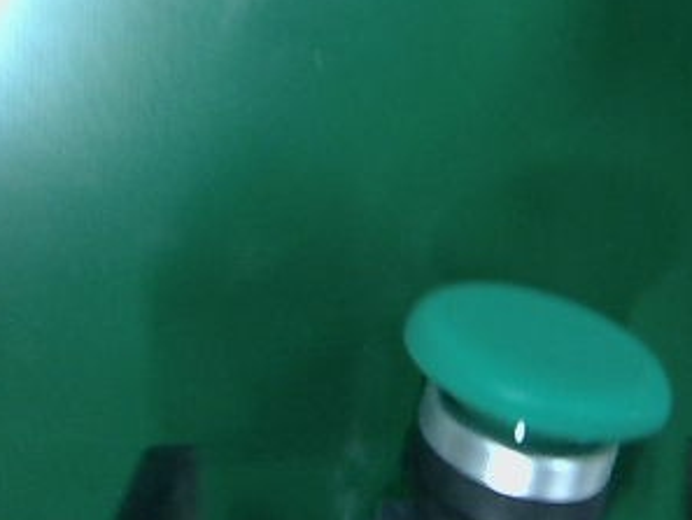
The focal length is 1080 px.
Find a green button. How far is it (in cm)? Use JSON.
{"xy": [523, 355], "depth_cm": 15.0}
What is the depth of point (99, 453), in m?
0.17
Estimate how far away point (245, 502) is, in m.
0.17
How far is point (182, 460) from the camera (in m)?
0.15
